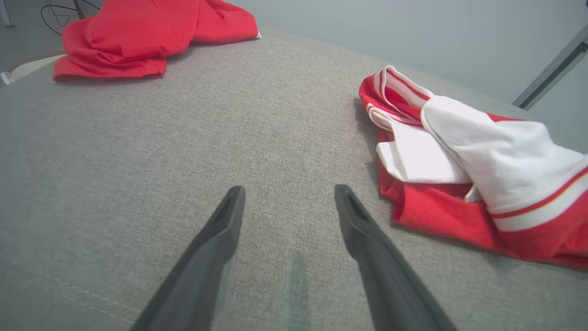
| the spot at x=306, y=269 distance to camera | 139mm |
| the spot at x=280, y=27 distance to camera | 643mm |
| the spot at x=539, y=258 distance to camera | 138mm |
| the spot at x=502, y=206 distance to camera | 145mm |
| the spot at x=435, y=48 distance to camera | 604mm |
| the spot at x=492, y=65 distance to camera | 603mm |
